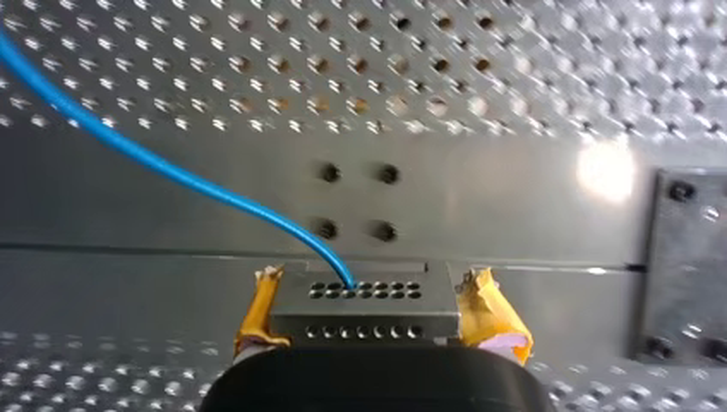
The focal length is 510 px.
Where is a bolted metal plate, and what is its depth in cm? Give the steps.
Location: (684, 306)
Endpoints: (684, 170), (684, 363)
Span in the image = 363 - 170 = 193 px
Actual span ≈ 9.7 cm
Distance = focal length * actual span / span in the image = 510 * 9.7 / 193 = 25.6 cm
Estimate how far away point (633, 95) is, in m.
0.247
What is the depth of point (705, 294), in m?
0.256
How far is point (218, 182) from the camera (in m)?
0.272
